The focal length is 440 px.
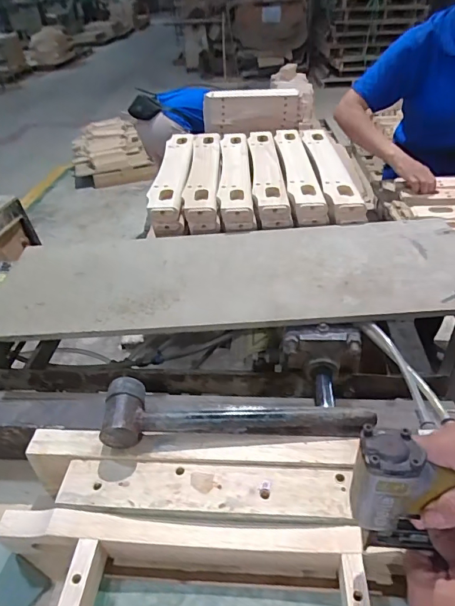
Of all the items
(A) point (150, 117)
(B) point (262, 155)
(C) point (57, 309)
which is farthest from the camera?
(A) point (150, 117)

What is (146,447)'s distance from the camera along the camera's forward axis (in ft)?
1.775

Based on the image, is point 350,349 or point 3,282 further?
point 3,282

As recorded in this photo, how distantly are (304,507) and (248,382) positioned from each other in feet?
0.828

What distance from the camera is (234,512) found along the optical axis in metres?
0.474

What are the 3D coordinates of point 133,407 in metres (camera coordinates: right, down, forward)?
(-0.115, 0.128, 0.540)

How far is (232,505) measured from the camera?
0.480m

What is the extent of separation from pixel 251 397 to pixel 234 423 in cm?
16.2

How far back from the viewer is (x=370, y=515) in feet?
1.233

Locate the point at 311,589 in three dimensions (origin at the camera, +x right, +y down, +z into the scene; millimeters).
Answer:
(87, 296, 456)

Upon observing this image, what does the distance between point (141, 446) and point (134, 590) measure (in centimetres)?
14.8

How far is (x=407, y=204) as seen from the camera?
1153 mm

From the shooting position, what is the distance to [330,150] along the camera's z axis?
115.2 cm

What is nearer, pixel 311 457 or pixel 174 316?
pixel 311 457

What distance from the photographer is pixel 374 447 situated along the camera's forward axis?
35.8 cm

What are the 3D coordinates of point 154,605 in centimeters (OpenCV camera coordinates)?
(-7.4, 30.7, 44.8)

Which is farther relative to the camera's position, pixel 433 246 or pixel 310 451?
pixel 433 246

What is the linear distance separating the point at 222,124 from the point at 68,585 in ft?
4.438

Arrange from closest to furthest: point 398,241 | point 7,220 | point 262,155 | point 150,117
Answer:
point 398,241
point 262,155
point 7,220
point 150,117

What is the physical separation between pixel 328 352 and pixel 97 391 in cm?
38.8

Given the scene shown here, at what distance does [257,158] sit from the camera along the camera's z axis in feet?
3.633

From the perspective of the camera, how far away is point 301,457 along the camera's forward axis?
515mm

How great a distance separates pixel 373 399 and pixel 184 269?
385 mm
